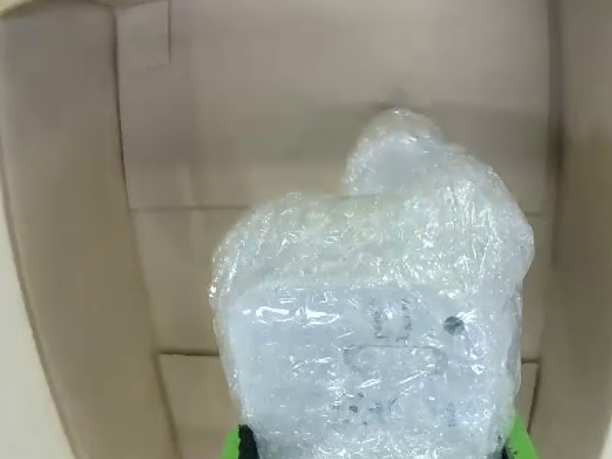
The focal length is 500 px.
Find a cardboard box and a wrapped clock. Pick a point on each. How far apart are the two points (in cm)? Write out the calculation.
Cardboard box: at (59, 235), depth ≈ 21.3 cm
Wrapped clock: at (374, 388), depth ≈ 12.1 cm
Gap in the image plane ≈ 15.5 cm
Depth gap = 21.3 − 12.1 = 9.2 cm
Straight-line distance = √(gap in the image plane² + depth gap²) = √(15.5² + 9.2²) = 18.0 cm
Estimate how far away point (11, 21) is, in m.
0.16
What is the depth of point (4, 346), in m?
0.20
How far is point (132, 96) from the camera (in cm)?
25.0
